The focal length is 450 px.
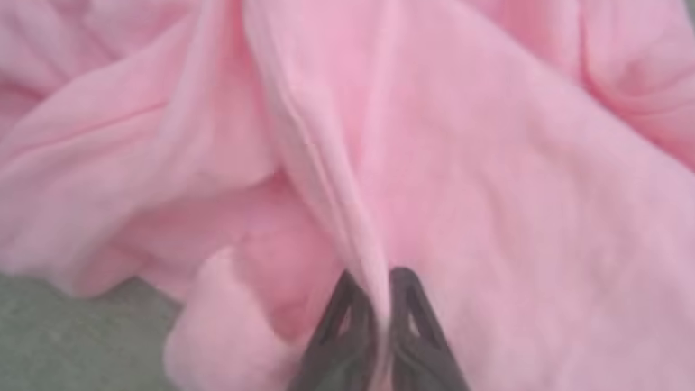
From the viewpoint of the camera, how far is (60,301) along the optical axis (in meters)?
0.126

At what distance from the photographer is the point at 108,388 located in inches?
4.55

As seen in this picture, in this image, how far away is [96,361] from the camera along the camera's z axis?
0.119m

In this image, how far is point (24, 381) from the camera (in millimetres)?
117

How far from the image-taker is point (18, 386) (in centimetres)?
11.7

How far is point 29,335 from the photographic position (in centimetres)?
12.3
